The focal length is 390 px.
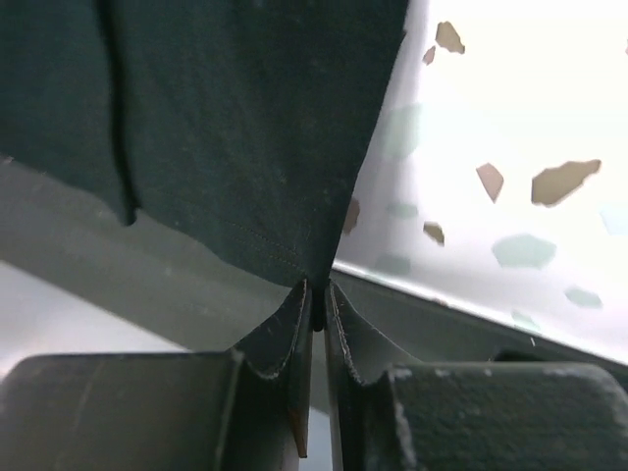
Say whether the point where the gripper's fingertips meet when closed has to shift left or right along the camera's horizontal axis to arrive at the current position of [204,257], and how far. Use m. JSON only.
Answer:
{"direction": "left", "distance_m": 0.061}

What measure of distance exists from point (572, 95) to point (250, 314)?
173 mm

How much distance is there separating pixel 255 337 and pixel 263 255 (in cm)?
9.8

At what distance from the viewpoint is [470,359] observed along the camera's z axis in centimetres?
16.7

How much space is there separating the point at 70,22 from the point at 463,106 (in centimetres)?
16.1

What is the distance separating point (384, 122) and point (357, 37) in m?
0.027

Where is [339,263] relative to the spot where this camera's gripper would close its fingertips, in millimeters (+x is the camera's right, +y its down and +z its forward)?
(9, -8, 21)

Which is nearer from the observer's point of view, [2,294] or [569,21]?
[569,21]

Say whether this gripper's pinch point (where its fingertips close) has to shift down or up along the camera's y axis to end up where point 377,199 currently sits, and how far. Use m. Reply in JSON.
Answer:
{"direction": "up", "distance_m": 0.034}

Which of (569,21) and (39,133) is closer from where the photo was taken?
(569,21)

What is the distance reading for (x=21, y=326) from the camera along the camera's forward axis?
414 millimetres

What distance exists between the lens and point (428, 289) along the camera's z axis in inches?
6.24

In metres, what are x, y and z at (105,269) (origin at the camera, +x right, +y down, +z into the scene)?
(-0.144, 0.018, 0.254)

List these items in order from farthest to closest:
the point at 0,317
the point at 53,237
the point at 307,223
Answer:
the point at 0,317 > the point at 53,237 > the point at 307,223

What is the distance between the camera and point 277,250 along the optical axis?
177 millimetres

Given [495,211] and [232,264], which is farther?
[232,264]

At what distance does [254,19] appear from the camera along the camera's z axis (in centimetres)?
12.4

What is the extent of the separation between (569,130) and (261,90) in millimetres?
98

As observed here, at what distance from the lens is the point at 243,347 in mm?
80

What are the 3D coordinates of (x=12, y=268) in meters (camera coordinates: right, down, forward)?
(-0.264, 0.023, 0.326)

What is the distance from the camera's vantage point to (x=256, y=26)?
125 millimetres

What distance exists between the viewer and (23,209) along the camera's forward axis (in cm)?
26.0

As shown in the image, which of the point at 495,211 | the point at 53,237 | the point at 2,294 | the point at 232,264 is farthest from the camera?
the point at 2,294

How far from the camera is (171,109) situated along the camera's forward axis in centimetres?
16.3

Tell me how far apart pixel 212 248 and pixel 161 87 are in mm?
79

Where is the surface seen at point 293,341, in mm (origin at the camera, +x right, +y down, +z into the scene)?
(-6, 22, 85)

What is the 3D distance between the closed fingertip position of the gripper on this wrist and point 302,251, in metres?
0.023
